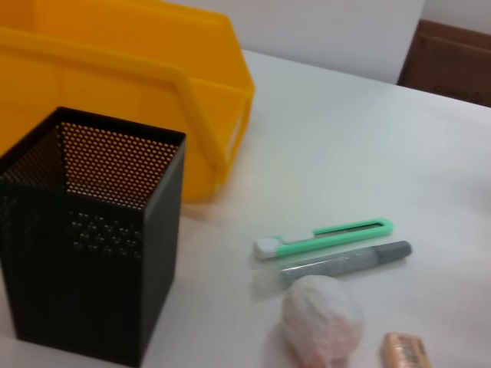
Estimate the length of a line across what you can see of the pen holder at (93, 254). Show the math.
Real size: about 12.7 cm
Edge pixels: (75, 352), (96, 114)
Apparent size = sqrt((96 - 75)^2 + (352 - 114)^2) = 239 px
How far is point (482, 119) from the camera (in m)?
0.620
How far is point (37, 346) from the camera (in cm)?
25.1
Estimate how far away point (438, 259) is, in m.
0.367
